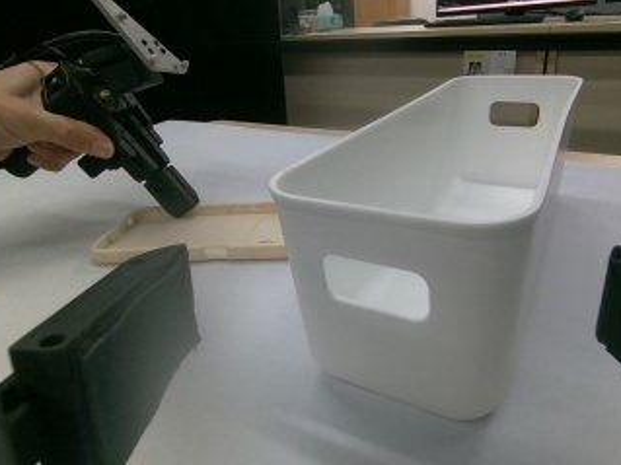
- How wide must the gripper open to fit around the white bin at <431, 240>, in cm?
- 9.4 centimeters
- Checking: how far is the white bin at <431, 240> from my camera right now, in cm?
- 13.0 centimeters
